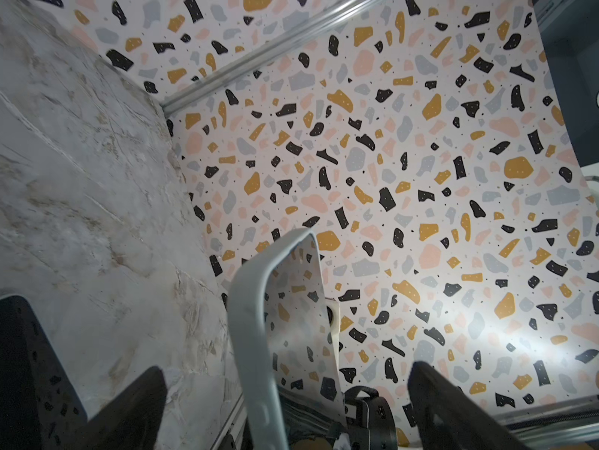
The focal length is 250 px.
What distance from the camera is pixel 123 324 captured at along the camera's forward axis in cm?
33.3

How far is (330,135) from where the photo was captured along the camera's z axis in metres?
0.683

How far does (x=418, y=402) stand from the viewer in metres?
0.088

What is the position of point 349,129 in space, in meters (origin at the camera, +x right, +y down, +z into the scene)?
(0.130, -0.234, 0.679)

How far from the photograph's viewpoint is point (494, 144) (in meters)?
0.662

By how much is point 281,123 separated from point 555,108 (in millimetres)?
667

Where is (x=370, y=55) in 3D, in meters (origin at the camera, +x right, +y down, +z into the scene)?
(0.177, -0.403, 0.668)

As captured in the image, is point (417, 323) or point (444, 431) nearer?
point (444, 431)

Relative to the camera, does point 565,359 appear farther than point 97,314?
Yes

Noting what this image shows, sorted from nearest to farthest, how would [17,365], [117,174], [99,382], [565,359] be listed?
1. [17,365]
2. [99,382]
3. [117,174]
4. [565,359]

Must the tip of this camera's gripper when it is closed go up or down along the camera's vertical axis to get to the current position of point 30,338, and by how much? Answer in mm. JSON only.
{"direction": "down", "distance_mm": 49}

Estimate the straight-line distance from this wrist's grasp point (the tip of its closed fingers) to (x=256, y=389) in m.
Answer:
0.035

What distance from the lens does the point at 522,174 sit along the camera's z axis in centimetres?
65.8

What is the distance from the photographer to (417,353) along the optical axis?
647 mm

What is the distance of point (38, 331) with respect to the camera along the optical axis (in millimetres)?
234

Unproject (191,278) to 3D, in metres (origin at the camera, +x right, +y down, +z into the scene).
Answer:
(-0.231, 0.107, 0.524)

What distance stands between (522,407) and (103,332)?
88.4cm

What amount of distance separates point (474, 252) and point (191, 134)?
812 millimetres

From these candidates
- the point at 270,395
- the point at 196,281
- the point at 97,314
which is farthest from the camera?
the point at 196,281

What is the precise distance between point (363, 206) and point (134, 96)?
0.589 metres

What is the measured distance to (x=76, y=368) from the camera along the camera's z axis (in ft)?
0.859

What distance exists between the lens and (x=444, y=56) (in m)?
0.658

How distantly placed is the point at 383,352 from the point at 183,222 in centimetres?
58.1

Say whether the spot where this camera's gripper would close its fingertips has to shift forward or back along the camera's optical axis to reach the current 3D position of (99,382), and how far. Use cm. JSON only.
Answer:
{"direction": "forward", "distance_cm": 18.5}

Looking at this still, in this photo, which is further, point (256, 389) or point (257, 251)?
point (257, 251)

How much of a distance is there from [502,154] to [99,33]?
919 mm

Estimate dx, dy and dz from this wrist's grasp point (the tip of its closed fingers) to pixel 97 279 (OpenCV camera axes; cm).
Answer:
(-26.5, 1.4, 22.7)
